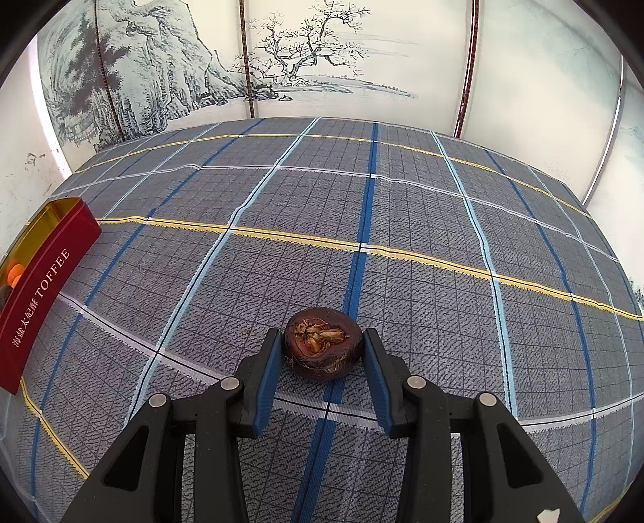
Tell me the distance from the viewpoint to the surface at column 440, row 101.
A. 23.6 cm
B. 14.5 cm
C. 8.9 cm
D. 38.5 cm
D
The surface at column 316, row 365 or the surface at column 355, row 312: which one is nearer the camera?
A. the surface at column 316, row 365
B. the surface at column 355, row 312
A
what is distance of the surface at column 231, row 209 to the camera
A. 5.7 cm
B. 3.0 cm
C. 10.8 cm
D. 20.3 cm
D
